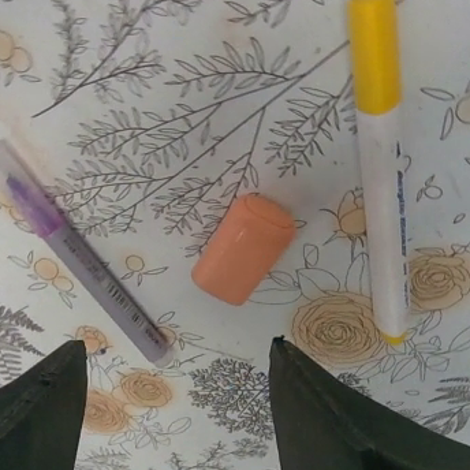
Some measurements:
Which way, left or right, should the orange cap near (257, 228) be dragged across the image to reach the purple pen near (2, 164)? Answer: Left.
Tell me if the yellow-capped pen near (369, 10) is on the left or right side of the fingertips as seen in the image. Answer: Right.
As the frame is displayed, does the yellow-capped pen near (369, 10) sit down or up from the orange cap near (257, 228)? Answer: Up.
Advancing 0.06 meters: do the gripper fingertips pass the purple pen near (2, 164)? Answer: No.
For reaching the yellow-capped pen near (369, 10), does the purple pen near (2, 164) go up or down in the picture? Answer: Up.
